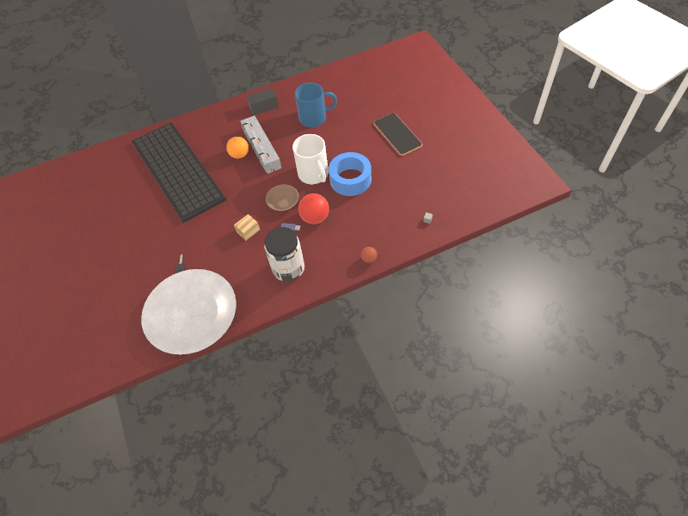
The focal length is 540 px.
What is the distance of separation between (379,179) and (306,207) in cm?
24.3

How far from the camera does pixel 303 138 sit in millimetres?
1440

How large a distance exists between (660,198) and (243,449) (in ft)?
6.347

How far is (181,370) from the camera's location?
6.480 feet

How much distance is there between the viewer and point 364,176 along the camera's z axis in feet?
4.654

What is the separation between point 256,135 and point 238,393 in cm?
91.9

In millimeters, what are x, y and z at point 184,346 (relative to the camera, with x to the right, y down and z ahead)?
(-362, 200, 1228)

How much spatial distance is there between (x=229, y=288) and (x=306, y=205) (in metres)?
0.278

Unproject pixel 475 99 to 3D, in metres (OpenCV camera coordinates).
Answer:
(0.392, -0.474, 1.617)

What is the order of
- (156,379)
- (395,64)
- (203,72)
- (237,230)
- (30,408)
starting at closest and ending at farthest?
(30,408), (237,230), (395,64), (156,379), (203,72)

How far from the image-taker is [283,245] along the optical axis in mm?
1224

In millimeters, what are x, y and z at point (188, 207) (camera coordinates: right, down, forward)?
(-412, -133, 1437)

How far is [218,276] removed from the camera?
131.3 centimetres

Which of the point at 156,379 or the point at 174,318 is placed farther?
the point at 156,379

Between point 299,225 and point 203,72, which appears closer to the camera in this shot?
point 299,225

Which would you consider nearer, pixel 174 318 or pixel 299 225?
pixel 174 318

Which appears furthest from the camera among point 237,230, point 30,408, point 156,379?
point 156,379

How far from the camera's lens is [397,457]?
69.72 inches

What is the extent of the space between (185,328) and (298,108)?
70.5cm

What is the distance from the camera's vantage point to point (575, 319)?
6.539 feet

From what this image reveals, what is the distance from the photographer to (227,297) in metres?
1.287

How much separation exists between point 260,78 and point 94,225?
63.82 inches

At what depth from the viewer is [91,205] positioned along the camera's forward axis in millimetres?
1481
